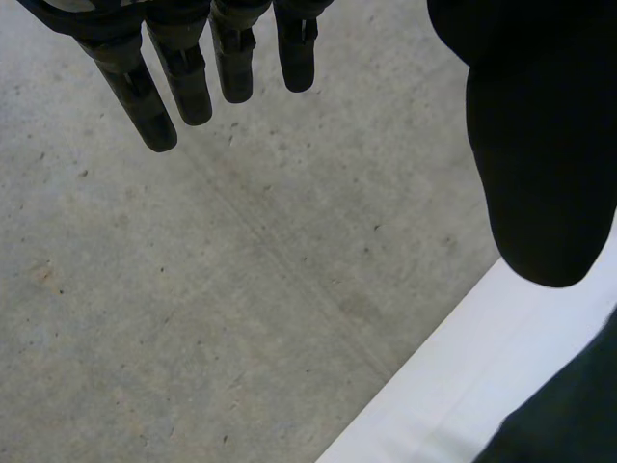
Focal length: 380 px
* **the spot at pixel <518, 356> z-depth (centimetres):** 34
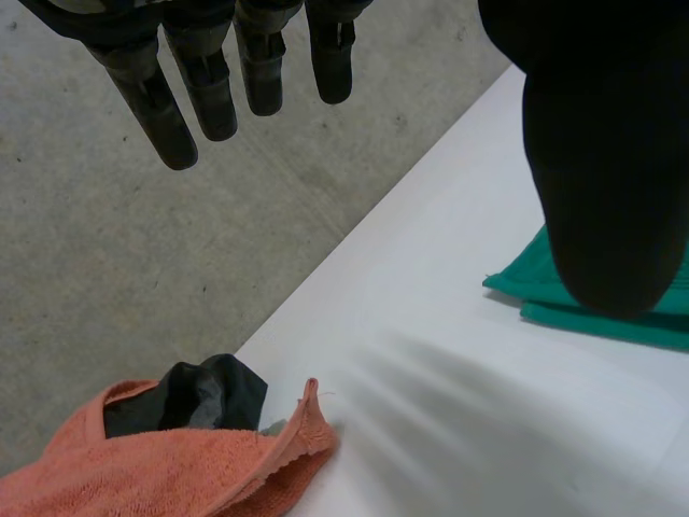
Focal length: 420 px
* **the spot at pixel <402, 296> z-depth (centimetres):** 39
